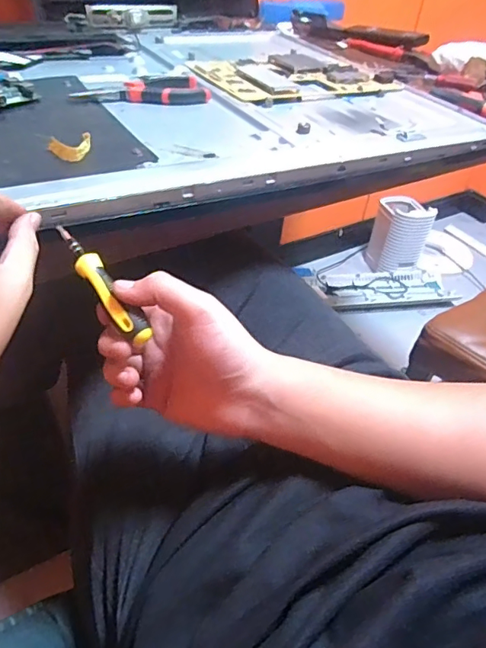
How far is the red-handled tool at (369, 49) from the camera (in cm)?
93.7
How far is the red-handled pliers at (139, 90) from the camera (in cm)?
57.6
